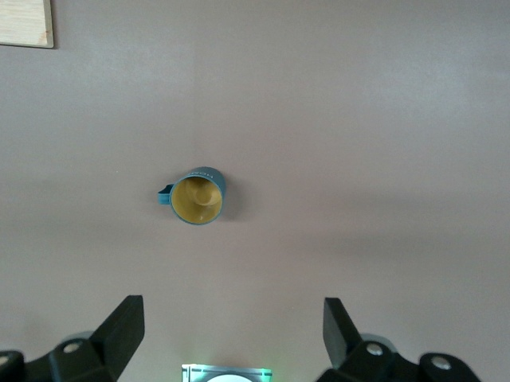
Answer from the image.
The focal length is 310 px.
Q1. Is the cup at (x=195, y=196) currently positioned left of the claw?
[A] Yes [B] No
A1. [A] Yes

Q2. left or right: which way must the teal handle at (x=163, y=195) be moved to line up with the gripper?
[A] right [B] left
A2. [A] right

